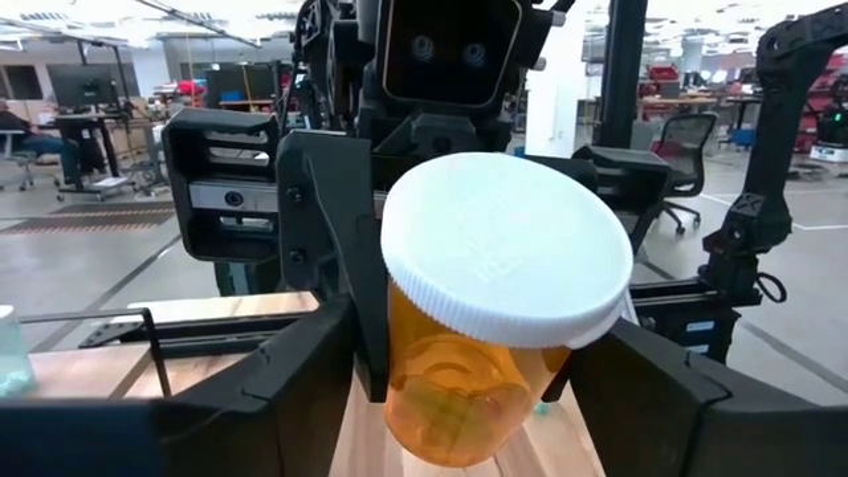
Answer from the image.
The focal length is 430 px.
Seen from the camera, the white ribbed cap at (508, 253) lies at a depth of seven centimetres.
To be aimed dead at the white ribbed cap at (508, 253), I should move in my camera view up.
